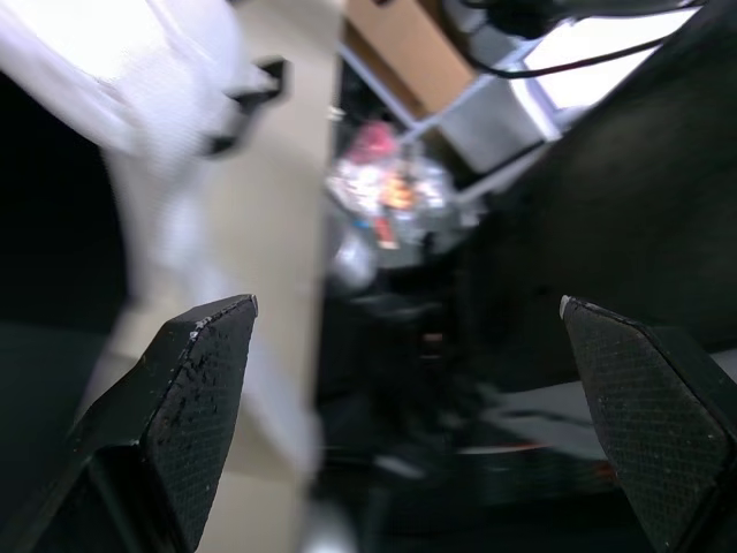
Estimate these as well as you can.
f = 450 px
> How far from the spot at [670, 361] is the spot at [182, 230]? Use cm. Answer in a sentence.
Measured point to point, the spot at [182, 230] and the spot at [670, 361] are 14.2 cm apart.
> Which lies at a shorter distance from the camera: the spot at [670, 361] or the spot at [182, 230]? Answer in a sentence.
Comparing the spot at [670, 361] and the spot at [182, 230], the smaller distance from the camera belongs to the spot at [670, 361].
> Compute the depth of the spot at [233, 300] in camera coordinates. Use cm. Answer in a sentence.
Looking through the camera, the spot at [233, 300] is about 9.8 cm away.
> What is the depth value of the spot at [690, 362]? Use cm. Answer in a sentence.
The spot at [690, 362] has a depth from the camera of 6.8 cm.
> Compute the depth of the spot at [675, 413] in camera coordinates. Use cm. Answer in a sentence.
The estimated depth of the spot at [675, 413] from the camera is 6.6 cm.
> Camera-to-spot at [207, 492] range? Use cm. Answer in a sentence.
Measured from the camera, the spot at [207, 492] is 7.3 cm away.
> How far does the camera sit from the spot at [658, 378]? Use cm. Answer in a sentence.
From the lens, the spot at [658, 378] is about 7.0 cm away.
